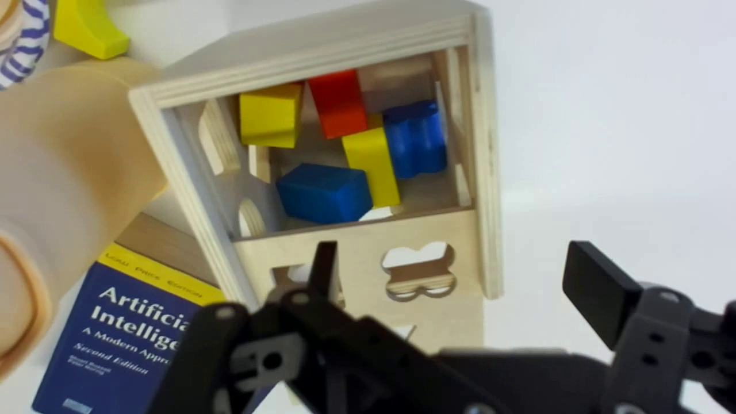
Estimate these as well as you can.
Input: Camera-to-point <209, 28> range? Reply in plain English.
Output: Looks like 278 mm.
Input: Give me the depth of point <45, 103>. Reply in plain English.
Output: About 204 mm from the camera.
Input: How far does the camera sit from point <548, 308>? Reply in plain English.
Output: Looks like 419 mm.
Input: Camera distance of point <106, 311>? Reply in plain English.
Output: Maybe 337 mm.
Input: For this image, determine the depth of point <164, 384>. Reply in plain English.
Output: Close to 84 mm.
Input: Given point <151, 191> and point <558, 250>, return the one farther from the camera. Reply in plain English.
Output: The more distant is point <558, 250>.
